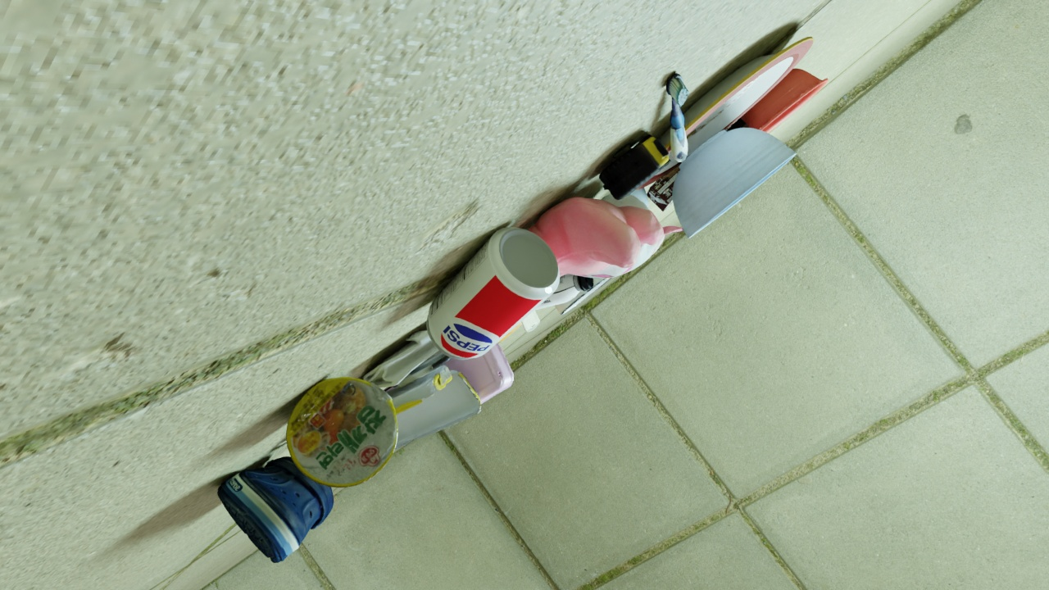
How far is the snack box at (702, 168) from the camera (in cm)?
96.4
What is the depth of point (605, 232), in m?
0.717
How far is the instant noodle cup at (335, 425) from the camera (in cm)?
72.8
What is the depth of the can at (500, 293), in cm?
66.7
